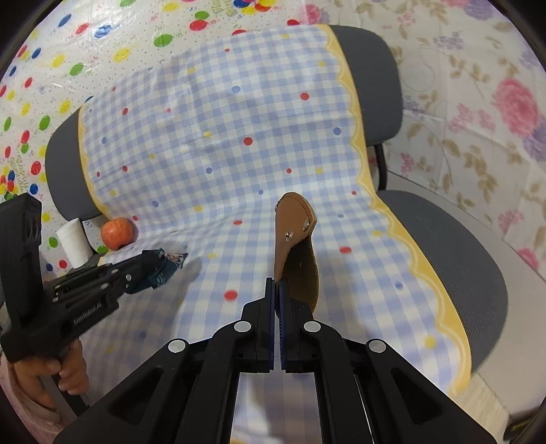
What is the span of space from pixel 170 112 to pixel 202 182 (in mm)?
150

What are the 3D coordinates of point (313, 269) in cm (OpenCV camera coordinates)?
(2.4, 2.3, 12.8)

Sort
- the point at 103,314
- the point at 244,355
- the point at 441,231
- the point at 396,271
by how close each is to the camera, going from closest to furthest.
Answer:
1. the point at 244,355
2. the point at 103,314
3. the point at 396,271
4. the point at 441,231

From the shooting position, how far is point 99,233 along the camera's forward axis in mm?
522

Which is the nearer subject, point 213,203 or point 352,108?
point 352,108

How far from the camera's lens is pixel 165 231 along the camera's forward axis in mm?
397

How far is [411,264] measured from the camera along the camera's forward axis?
0.690ft

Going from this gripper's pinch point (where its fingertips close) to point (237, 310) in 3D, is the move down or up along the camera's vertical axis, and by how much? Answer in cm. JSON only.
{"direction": "down", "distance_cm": 4.3}

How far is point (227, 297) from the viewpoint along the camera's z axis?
0.217m

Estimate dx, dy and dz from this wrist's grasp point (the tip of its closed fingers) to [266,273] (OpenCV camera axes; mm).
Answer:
(-12, 11, 114)

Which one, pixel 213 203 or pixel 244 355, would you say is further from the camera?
pixel 213 203

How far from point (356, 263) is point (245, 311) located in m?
0.180

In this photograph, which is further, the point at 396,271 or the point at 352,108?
the point at 352,108

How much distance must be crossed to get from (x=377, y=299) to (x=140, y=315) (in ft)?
0.886

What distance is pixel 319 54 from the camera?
27.1cm

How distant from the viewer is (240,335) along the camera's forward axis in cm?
7.3

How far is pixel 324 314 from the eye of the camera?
0.623 feet

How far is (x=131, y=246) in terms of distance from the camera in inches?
14.39

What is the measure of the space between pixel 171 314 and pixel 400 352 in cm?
23.9

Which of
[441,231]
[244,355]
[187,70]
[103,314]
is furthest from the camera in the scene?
[187,70]

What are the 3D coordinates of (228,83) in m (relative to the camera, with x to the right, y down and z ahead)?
(-0.081, -0.259, 0.290)

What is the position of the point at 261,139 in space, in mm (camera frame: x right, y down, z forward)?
(-23, -162, 341)

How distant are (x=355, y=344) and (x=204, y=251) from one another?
0.845 ft

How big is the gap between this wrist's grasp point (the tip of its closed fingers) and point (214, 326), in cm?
10.0

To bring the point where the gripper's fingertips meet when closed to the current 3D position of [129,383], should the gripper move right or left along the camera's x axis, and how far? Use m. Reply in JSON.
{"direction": "left", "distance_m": 0.047}

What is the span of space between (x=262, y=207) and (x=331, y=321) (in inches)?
9.63

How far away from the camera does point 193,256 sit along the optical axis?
0.289 meters
